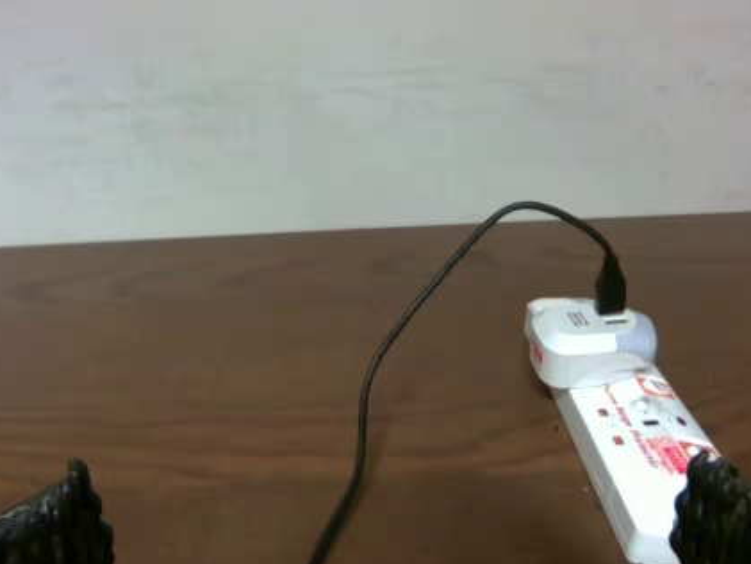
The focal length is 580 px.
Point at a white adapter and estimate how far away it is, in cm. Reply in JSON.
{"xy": [639, 436], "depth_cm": 29.7}
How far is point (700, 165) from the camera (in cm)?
58.7
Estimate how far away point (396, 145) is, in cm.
57.0
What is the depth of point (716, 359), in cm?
39.4
